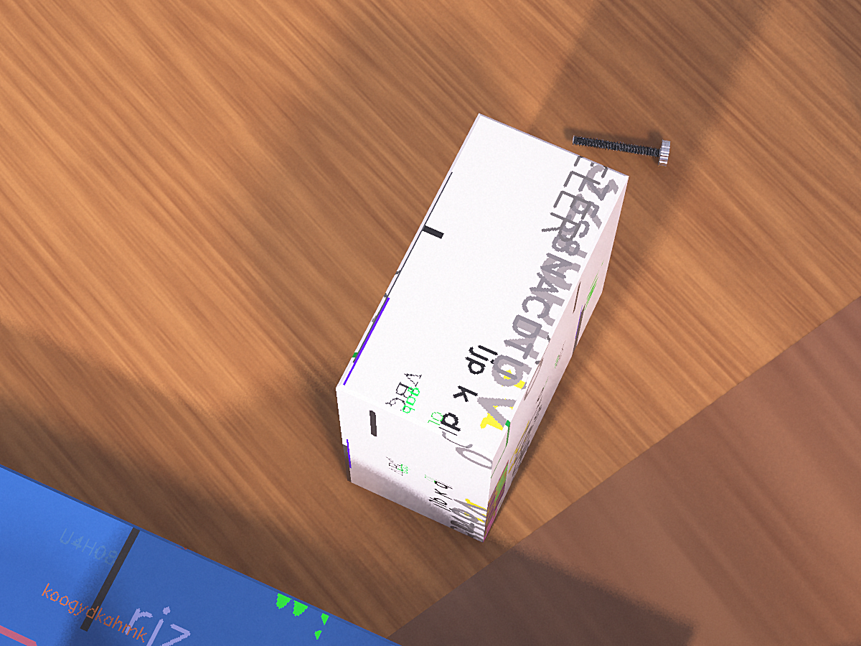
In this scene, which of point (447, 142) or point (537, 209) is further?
point (447, 142)

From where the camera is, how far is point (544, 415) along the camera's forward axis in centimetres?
48.5

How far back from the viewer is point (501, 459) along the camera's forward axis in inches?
16.84

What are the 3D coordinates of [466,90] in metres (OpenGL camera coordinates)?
(0.010, 0.063, -0.520)

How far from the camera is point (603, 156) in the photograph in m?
0.51

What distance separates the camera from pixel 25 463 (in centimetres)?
48.0

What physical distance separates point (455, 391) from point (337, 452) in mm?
77

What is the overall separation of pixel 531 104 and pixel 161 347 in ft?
0.39

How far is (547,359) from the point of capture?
17.02 inches

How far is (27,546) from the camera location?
17.18 inches

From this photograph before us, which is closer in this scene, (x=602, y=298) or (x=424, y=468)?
(x=424, y=468)

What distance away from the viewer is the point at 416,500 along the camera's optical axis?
465mm

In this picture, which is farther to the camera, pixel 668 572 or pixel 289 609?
pixel 668 572

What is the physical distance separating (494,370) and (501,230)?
1.31 inches

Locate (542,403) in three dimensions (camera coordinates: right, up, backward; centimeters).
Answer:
(2.8, -2.0, -46.7)

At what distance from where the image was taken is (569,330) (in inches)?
17.83

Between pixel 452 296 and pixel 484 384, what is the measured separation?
0.071ft
